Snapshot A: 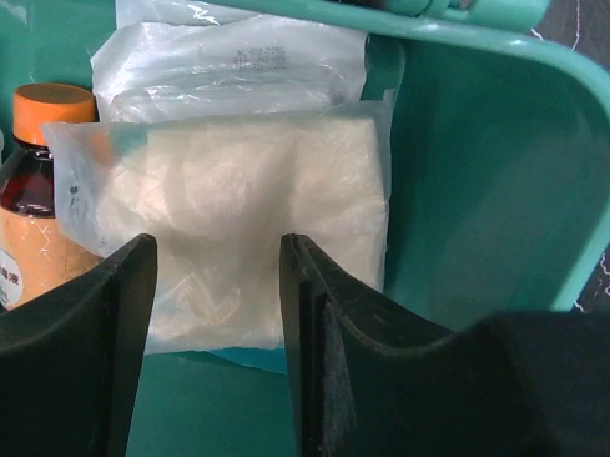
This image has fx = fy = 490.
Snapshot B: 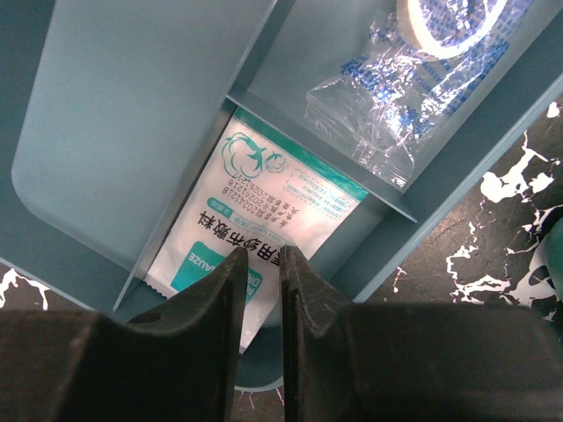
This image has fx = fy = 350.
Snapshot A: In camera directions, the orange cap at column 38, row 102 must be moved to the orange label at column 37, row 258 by 0.7 centimeters to the left, 5.6 centimeters down and 1.4 centimeters forward.
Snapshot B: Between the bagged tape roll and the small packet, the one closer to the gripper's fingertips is the small packet.
